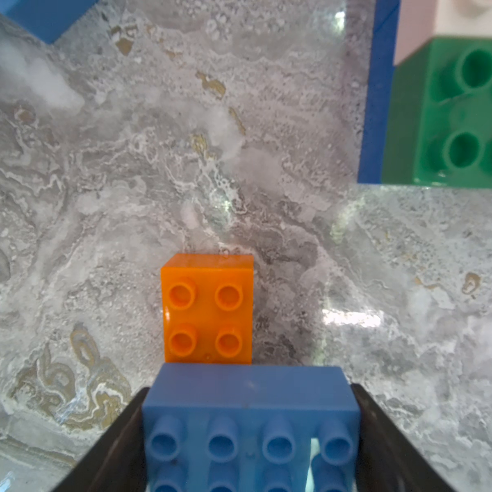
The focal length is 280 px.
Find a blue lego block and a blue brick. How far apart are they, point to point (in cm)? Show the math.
Blue lego block: pixel (234, 422), depth ≈ 7.8 cm
Blue brick: pixel (45, 17), depth ≈ 8.9 cm
Difference across the image ≈ 13.1 cm
Depth difference = 8.9 − 7.8 = 1.1 cm
Straight-line distance = √(difference across the image² + depth difference²) = √(13.1² + 1.1²) = 13.1 cm
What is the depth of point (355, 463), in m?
0.084
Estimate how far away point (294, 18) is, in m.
0.096
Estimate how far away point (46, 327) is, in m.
0.119
